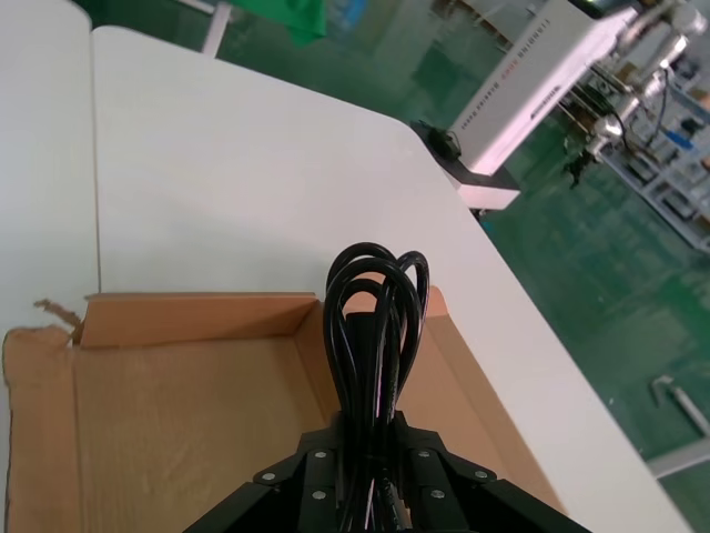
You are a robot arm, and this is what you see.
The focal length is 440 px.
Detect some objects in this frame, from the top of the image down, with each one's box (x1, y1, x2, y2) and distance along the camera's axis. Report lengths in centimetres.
white robot base cabinet: [415, 0, 707, 209], 168.2 cm
gray metal shelf: [601, 154, 710, 253], 398.9 cm
brown cardboard box: [3, 289, 561, 533], 29.5 cm

